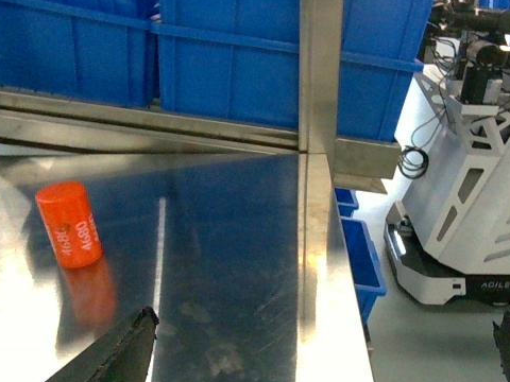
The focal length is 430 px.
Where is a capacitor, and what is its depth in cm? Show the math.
Position in the image: (70, 225)
Edges: (57, 182), (81, 268)
Size in the image = √((81 − 57)² + (268 − 182)²) = 89 px
Physical size ≈ 9.4 cm
Depth = focal length × physical size / size in the image = 430 × 9.4 / 89 = 45.4 cm
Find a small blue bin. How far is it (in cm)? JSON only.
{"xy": [362, 267], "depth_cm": 120.2}
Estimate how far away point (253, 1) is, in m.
0.704
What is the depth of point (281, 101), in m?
0.788
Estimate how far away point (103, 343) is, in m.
0.084
